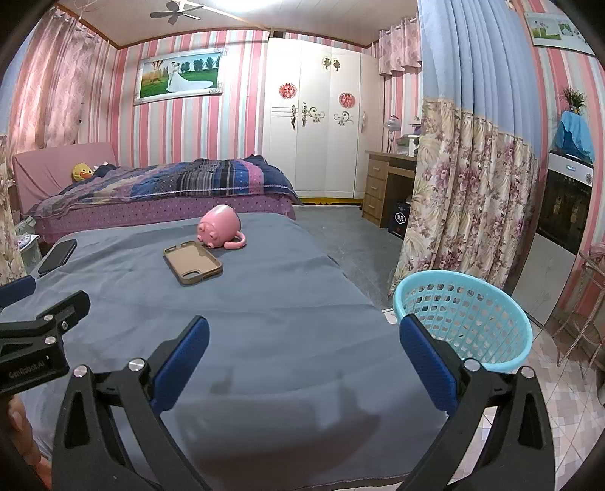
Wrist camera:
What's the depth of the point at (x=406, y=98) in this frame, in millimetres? It's 2202 mm away.
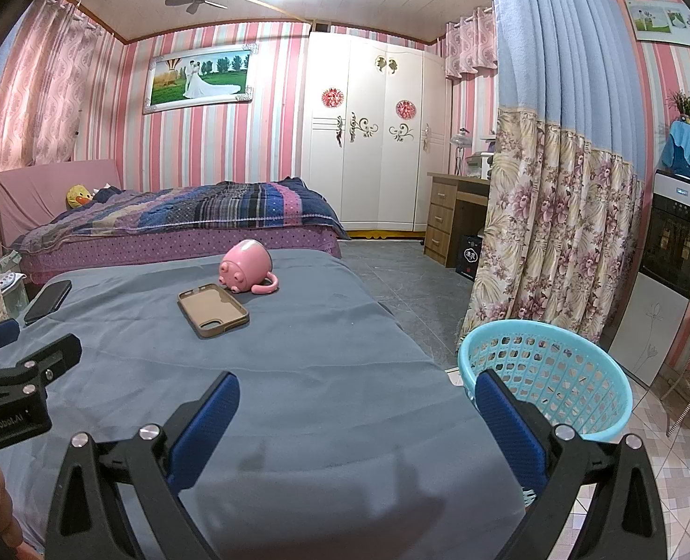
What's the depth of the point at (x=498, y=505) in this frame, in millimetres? It's 143 mm away.
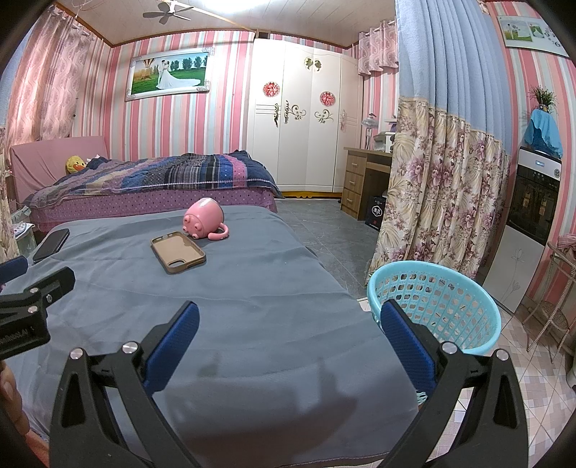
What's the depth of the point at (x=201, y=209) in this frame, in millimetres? It's 437 mm away.
